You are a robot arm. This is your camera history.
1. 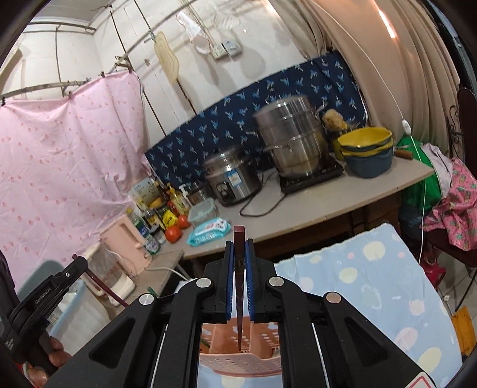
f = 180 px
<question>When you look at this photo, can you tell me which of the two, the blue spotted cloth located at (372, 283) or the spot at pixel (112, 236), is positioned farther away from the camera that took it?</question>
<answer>The spot at pixel (112, 236) is the farther one.</answer>
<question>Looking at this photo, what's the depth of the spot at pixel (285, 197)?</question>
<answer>Somewhere near 76.8 cm.</answer>
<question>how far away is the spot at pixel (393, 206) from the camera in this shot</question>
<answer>I'd say 59.0 cm.</answer>
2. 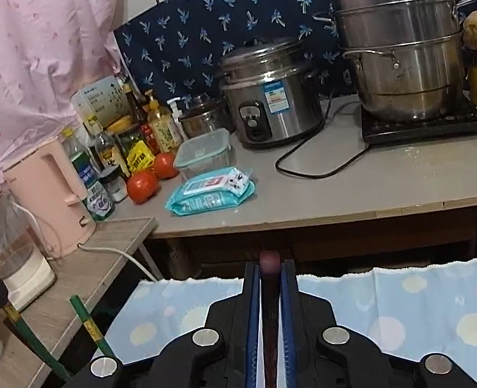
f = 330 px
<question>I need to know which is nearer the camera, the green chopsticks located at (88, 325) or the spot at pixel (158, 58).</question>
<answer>The green chopsticks located at (88, 325) is closer.</answer>
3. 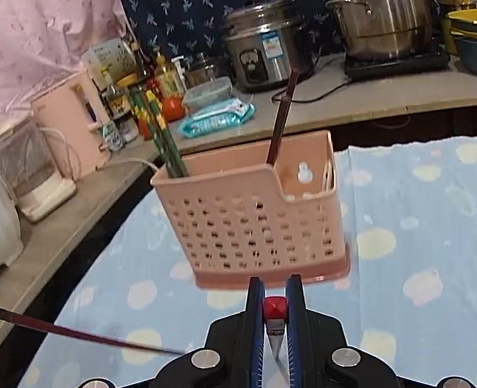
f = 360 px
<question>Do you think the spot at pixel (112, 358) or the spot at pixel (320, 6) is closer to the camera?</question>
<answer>The spot at pixel (112, 358) is nearer the lens.</answer>
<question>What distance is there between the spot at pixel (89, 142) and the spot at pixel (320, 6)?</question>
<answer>The distance is about 87.6 cm.</answer>
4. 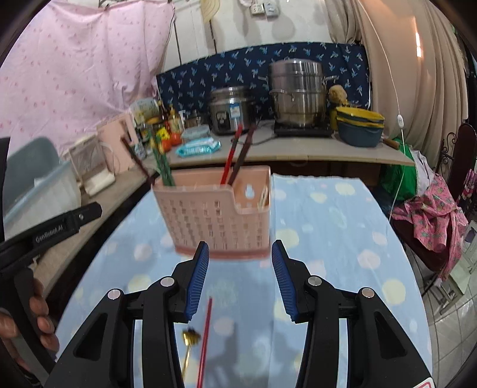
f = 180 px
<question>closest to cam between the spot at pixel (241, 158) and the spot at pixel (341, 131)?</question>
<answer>Pretty sure it's the spot at pixel (241, 158).</answer>
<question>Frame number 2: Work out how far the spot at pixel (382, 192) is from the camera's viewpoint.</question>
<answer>The camera is 52.9 cm from the spot at pixel (382, 192).</answer>
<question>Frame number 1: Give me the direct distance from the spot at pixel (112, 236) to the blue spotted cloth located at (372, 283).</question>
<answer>That's roughly 86.4 cm.</answer>
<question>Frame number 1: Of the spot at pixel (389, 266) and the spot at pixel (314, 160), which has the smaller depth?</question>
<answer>Should be the spot at pixel (389, 266).</answer>
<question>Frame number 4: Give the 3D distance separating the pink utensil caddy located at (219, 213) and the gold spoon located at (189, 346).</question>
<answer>Straight line: 20.5 cm.</answer>
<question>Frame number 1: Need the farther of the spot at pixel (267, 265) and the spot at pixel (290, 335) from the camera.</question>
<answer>The spot at pixel (267, 265) is more distant.</answer>
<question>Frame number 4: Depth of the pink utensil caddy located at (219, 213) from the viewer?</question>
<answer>Its depth is about 27.0 cm.</answer>
